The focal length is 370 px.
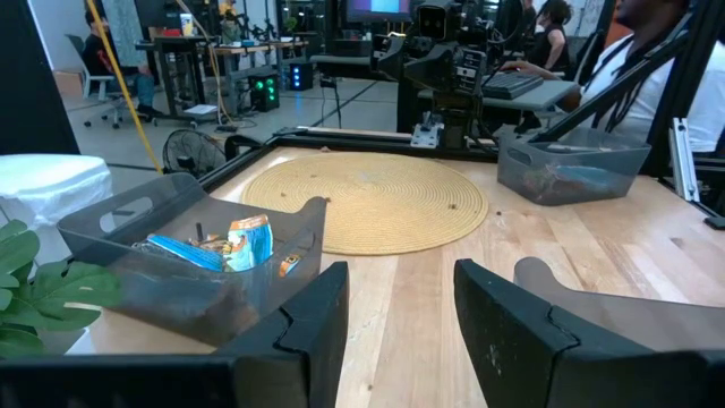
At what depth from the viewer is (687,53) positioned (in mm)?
573

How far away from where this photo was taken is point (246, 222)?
362 millimetres

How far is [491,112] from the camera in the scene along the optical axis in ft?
3.31

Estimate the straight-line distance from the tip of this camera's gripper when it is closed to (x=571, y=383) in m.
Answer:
0.06

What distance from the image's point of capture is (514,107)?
94.9cm

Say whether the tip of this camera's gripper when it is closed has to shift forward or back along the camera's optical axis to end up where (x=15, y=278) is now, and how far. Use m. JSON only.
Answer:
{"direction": "forward", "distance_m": 0.052}

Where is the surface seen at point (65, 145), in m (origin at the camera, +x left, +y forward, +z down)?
(1.633, 1.971, -0.338)

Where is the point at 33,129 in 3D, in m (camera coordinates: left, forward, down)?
(1.655, 1.808, -0.389)

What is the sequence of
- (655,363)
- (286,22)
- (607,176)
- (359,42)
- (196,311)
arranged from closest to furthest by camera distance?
(655,363) → (196,311) → (607,176) → (359,42) → (286,22)

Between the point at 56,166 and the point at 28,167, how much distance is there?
0.09 metres

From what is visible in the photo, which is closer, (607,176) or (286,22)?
(607,176)

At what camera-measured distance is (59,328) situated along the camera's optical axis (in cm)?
16.5

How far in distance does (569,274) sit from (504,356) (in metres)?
0.36

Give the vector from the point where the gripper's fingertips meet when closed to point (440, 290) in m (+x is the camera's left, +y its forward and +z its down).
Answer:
(-0.062, 0.247, 0.061)

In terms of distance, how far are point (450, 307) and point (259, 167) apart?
0.44m

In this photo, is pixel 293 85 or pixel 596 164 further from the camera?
pixel 293 85

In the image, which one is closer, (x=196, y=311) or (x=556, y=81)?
(x=196, y=311)

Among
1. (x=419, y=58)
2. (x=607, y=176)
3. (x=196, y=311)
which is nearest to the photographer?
(x=196, y=311)

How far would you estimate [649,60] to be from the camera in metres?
0.59

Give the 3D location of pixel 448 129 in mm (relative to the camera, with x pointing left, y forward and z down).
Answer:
(-159, 708, -151)

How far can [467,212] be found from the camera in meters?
0.51

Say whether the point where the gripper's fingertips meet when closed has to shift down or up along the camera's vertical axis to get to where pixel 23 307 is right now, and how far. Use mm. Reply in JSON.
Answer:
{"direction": "down", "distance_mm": 24}

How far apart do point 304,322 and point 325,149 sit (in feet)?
2.29

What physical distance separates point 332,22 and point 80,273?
1.22 metres

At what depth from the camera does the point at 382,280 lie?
0.37m

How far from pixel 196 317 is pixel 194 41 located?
13.801 feet

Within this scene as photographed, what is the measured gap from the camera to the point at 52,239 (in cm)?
123.6
